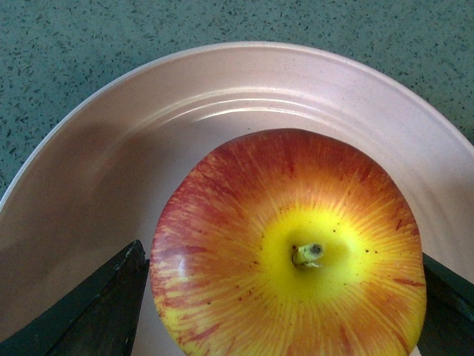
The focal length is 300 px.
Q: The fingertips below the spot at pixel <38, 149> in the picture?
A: Yes.
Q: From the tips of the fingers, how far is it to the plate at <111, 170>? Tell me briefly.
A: The plate at <111, 170> is located 7.0 cm from the end effector's fingertips.
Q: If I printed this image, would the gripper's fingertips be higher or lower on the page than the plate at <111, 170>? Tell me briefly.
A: In the image, the gripper's fingertips appear lower than the plate at <111, 170>.
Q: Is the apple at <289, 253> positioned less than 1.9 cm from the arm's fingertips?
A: No
